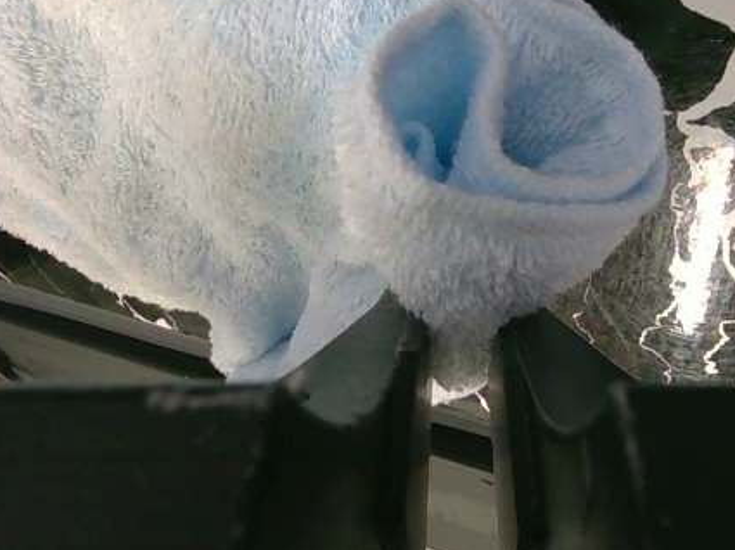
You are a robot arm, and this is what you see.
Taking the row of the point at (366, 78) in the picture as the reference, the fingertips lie below it.
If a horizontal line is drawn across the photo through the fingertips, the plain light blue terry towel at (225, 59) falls above it.
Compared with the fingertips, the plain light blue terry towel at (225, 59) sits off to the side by 0.047 meters to the left.
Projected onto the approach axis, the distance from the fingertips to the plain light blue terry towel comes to 0.025 meters.
